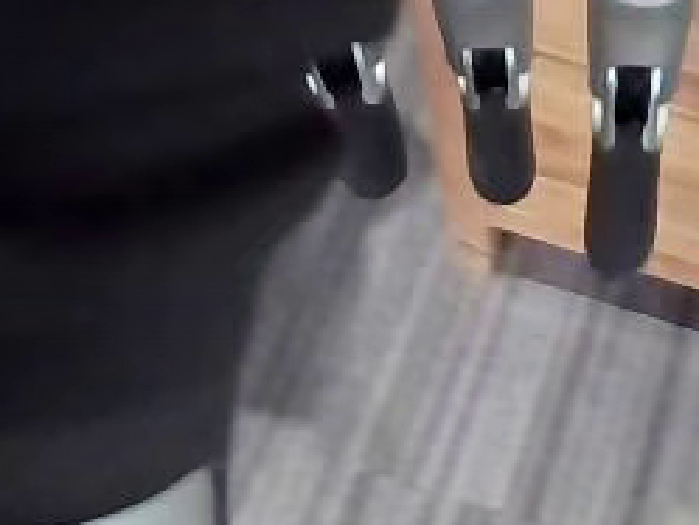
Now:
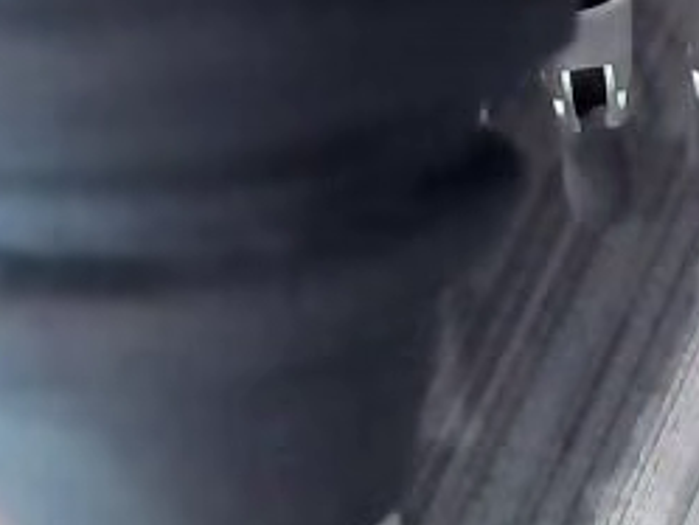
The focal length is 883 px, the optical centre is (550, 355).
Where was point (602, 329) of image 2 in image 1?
out of view
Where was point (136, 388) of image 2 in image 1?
moved
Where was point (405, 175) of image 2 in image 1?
on the gripper
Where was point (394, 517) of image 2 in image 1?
on the gripper
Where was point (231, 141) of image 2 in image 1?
on the gripper
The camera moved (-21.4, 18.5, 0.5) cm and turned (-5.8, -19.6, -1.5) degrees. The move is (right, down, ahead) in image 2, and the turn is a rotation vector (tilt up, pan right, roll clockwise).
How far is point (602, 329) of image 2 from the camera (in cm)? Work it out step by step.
Same point in image 1: out of view, so can't triangulate
Depth ≈ 64.7 cm
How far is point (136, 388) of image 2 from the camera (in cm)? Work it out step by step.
Same point in image 1: it moved, so can't triangulate
Depth ≈ 6.1 cm
